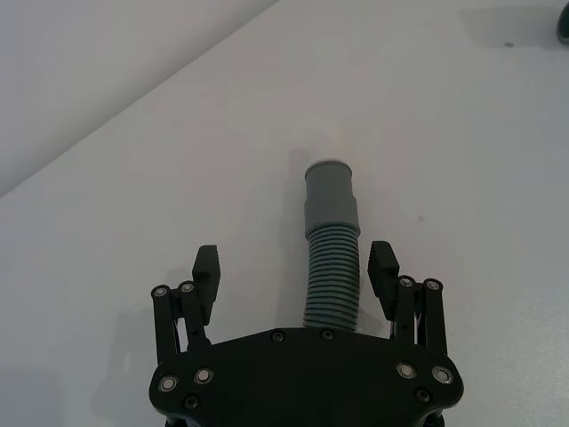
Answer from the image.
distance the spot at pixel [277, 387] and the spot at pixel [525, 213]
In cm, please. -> 17.2 cm
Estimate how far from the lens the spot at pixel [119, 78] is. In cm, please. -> 26.5 cm
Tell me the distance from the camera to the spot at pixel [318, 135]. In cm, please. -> 21.8 cm
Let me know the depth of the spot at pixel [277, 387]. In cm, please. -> 9.7 cm
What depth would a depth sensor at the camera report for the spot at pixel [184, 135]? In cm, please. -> 22.8 cm
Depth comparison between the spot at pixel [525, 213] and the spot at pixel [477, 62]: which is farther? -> the spot at pixel [477, 62]
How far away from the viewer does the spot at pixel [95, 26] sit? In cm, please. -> 23.3 cm
